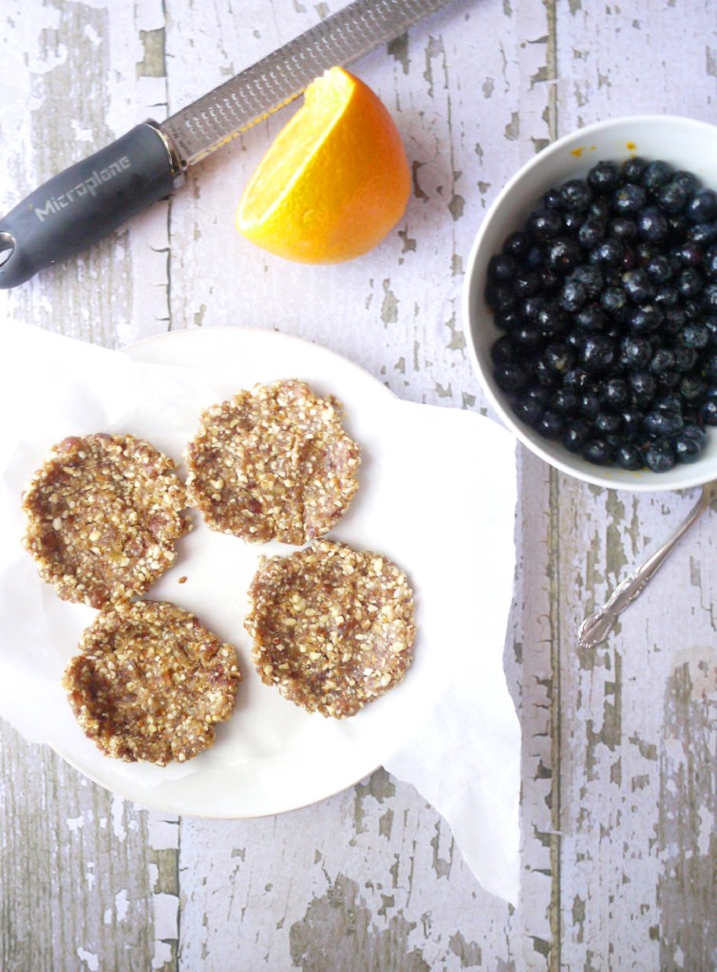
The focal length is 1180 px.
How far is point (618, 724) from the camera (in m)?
0.590
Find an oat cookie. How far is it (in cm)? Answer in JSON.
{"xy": [152, 682], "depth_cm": 57.3}
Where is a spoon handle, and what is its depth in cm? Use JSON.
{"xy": [634, 582], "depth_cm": 58.0}
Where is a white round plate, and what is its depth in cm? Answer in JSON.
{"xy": [228, 565], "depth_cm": 57.7}
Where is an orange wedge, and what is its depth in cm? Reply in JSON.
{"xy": [328, 176], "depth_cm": 51.3}
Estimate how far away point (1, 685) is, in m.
0.561
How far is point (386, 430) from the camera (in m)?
0.569
